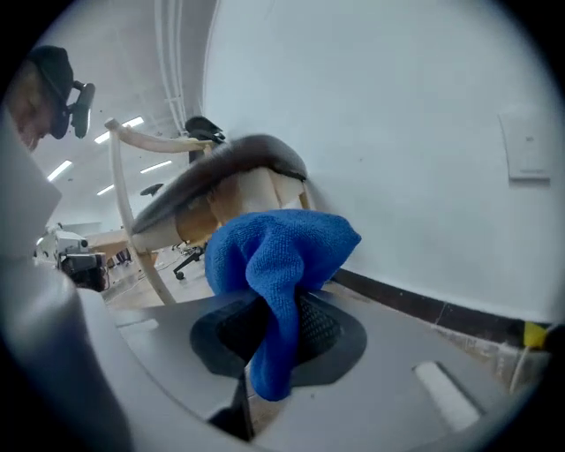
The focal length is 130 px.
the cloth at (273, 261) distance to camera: 0.082 meters
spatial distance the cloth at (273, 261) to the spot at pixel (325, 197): 0.351 meters
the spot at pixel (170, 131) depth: 2.663 meters
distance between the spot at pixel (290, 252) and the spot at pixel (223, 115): 1.394 meters
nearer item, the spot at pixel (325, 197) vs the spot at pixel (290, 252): The spot at pixel (290, 252)
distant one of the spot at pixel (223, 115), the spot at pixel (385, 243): The spot at pixel (223, 115)
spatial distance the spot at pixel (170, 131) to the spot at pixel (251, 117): 4.153 meters
